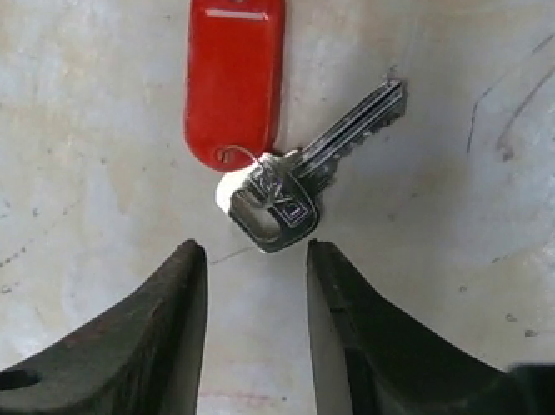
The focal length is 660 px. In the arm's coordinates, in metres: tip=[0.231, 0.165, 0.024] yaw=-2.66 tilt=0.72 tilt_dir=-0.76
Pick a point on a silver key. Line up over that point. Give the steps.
Silver key: pixel (270, 199)
Where the gripper would land: (275, 236)
Gap right in the image ≈ -0.002 m
Gap up in the image ≈ 0.010 m
Image right, in the arm's axes = (cos(yaw), sin(yaw)) = (cos(-2.66), sin(-2.66)) = (-0.886, -0.463)
Image up, in the arm's axes = (-sin(yaw), cos(yaw)) = (0.463, -0.886)
Move = gap right × image right + gap up × image up = -0.002 × (-0.886, -0.463) + 0.010 × (0.463, -0.886) = (0.006, -0.008) m
Target = tip + move = (0.231, 0.165) + (0.006, -0.008) = (0.237, 0.157) m
Distance to move = √(0.006² + (-0.008)²) = 0.010 m
Lined up before moving (within 0.02 m)? 0.010 < 0.02, so yes
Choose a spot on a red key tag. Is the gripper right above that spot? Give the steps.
Red key tag: pixel (237, 0)
Where the gripper would land: (275, 236)
Gap right in the image ≈ -0.009 m
Gap up in the image ≈ 0.057 m
Image right, in the arm's axes = (cos(yaw), sin(yaw)) = (cos(-2.66), sin(-2.66)) = (-0.886, -0.463)
Image up, in the arm's axes = (-sin(yaw), cos(yaw)) = (0.463, -0.886)
Move = gap right × image right + gap up × image up = -0.009 × (-0.886, -0.463) + 0.057 × (0.463, -0.886) = (0.034, -0.046) m
Target = tip + move = (0.231, 0.165) + (0.034, -0.046) = (0.265, 0.119) m
Distance to move = √(0.034² + (-0.046)²) = 0.057 m
Lined up (within 0.02 m)? 0.057 ≥ 0.02, so no
